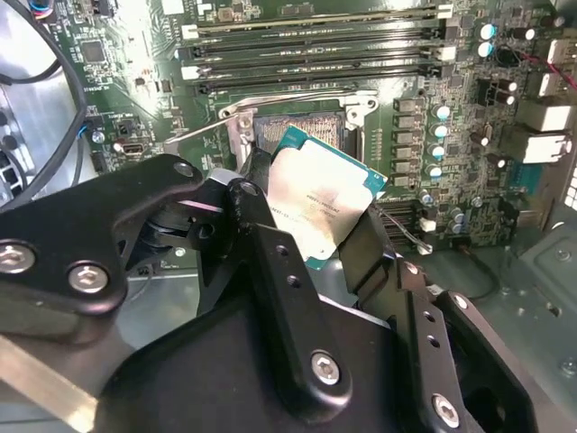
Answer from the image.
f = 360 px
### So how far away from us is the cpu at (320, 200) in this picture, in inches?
5.6in.

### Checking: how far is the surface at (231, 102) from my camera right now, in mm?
229mm.

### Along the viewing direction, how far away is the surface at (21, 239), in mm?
61mm.

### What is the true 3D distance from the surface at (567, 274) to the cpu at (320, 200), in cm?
16.2cm.

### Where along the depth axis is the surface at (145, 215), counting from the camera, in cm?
8.8cm.

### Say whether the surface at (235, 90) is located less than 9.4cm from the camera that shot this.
No.

